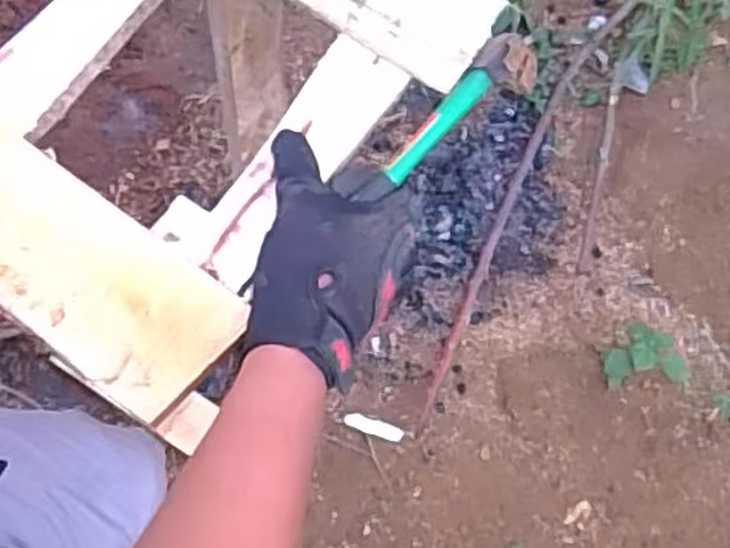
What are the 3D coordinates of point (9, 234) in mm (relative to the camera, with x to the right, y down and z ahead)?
(-205, -23, 490)

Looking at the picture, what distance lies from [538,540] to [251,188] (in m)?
1.003

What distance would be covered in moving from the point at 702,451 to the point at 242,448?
129.5 centimetres

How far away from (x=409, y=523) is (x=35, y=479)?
2.660 feet

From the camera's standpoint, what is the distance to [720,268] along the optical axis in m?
1.634

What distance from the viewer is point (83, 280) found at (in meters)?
0.485

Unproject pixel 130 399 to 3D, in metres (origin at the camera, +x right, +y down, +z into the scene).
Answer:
(-0.131, 0.070, 0.470)

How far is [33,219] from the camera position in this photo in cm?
49.4

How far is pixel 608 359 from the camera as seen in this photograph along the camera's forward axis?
146.7cm

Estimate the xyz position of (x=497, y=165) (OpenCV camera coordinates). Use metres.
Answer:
(0.267, -0.218, 1.688)

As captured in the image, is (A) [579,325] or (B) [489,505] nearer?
(B) [489,505]

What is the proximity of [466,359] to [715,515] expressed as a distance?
517mm

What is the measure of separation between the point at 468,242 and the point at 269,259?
1.153 meters

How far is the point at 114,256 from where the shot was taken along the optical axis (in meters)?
0.491

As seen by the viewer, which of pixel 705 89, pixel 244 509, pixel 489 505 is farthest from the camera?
pixel 705 89

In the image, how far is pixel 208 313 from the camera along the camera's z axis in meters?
0.483

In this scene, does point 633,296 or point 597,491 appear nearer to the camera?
point 597,491

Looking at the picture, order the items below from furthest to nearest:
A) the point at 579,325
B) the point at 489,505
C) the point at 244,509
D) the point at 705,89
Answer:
the point at 705,89, the point at 579,325, the point at 489,505, the point at 244,509

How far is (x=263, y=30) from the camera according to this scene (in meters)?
0.713

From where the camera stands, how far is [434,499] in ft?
4.441

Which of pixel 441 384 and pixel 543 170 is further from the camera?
pixel 543 170

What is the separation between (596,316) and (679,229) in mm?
268

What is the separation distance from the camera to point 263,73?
78.3cm
